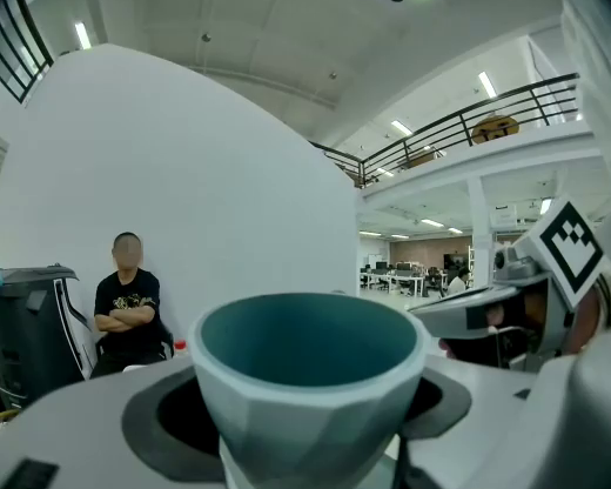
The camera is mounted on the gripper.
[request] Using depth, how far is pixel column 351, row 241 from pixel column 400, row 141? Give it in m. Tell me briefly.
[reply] The distance from pixel column 351, row 241 to pixel column 400, row 141 is 3.275 metres.
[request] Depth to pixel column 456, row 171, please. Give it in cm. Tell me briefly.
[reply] Pixel column 456, row 171 has a depth from the camera of 231.3 centimetres.
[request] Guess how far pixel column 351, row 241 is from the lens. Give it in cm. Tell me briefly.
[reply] Along the camera's viewing axis, pixel column 351, row 241 is 193.1 centimetres out.
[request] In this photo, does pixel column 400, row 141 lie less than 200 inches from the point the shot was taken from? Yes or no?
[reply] yes
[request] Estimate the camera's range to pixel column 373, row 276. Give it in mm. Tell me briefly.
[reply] The distance between the lens and pixel column 373, row 276 is 6818 millimetres.
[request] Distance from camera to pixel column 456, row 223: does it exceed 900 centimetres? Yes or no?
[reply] no
